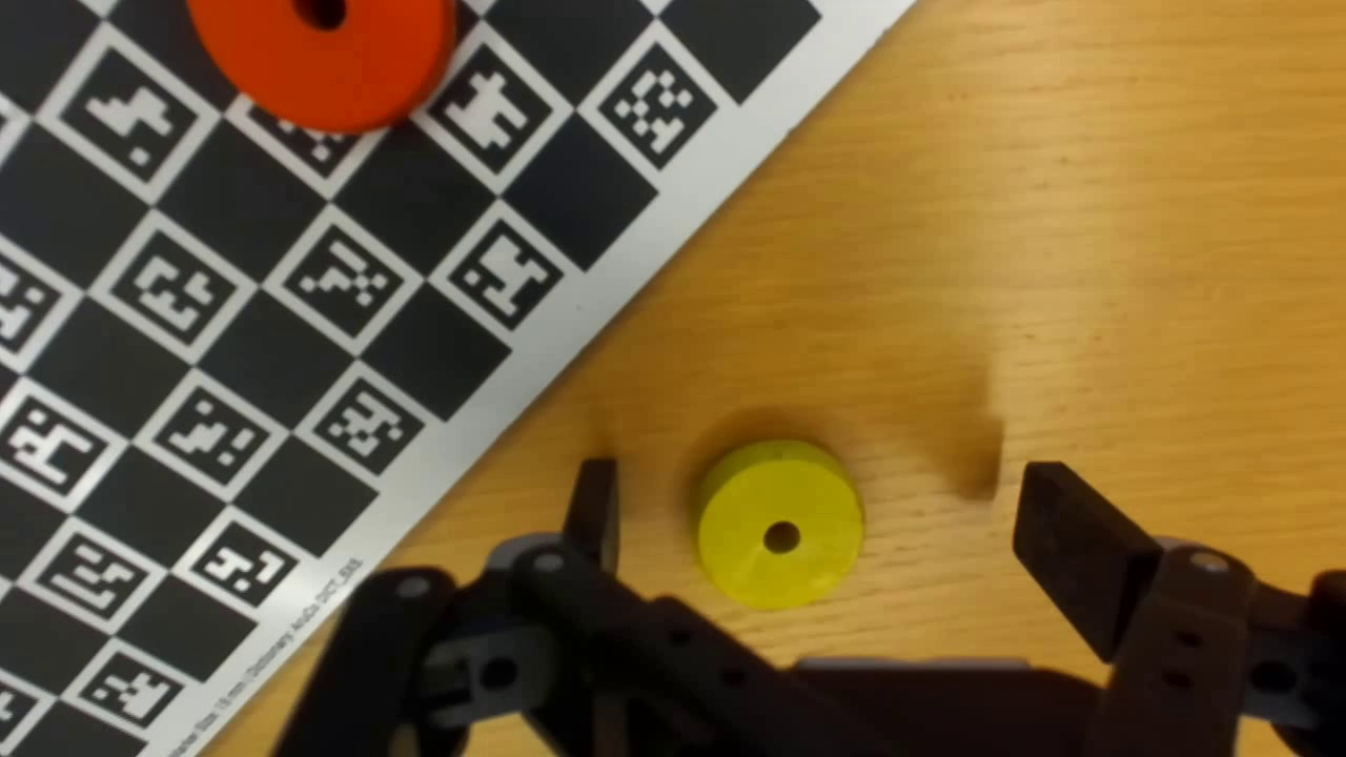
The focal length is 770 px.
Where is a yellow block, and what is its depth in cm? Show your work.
Pixel: (774, 576)
Opposite edges: (779, 439), (782, 609)
Size in the image = sqrt((782 - 779)**2 + (609 - 439)**2) = 170 px
Real size ~ 3.7 cm
Depth = focal length * real size / size in the image = 770 * 3.7 / 170 = 16.8 cm
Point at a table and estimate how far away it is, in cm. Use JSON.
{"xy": [1136, 189], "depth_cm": 15.1}
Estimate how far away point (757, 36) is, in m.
0.130
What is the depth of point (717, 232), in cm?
14.8
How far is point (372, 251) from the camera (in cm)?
13.5
